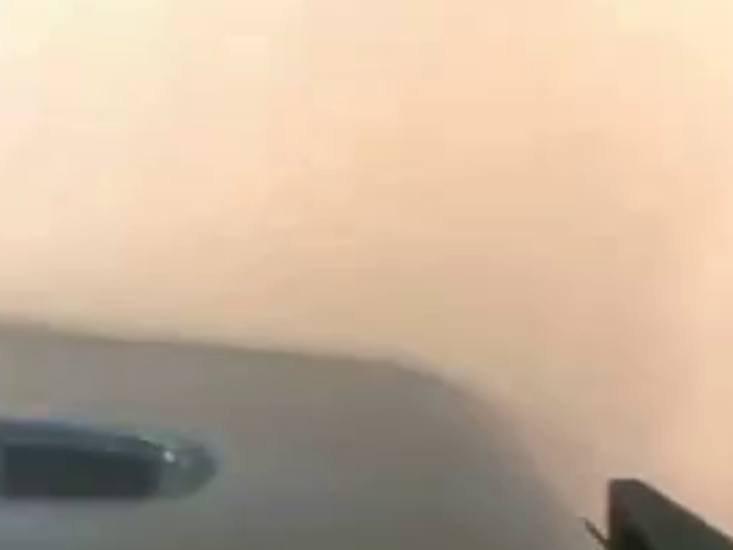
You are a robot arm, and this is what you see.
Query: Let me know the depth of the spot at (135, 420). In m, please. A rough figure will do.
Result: 0.11m
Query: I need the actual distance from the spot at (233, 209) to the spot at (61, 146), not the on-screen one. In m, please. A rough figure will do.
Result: 0.02m
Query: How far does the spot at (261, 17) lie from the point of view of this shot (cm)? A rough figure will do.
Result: 12cm
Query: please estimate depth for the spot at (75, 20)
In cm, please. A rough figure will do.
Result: 12cm
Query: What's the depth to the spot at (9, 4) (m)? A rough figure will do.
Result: 0.12m
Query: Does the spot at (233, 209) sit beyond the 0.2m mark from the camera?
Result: no
